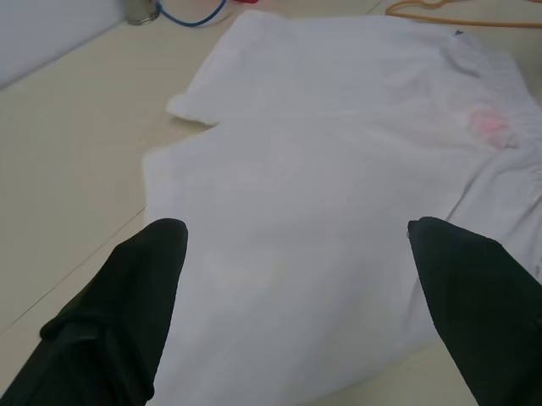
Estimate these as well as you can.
Is the surface at column 279, row 350 or is the surface at column 462, row 297 the farther one from the camera? -> surface at column 279, row 350
i need the depth for the surface at column 178, row 205
Give it in metres. A rough figure will do. -> 0.28
If I'm looking through this camera, how far away is the surface at column 236, row 250 in metres? A rough figure will do. -> 0.24
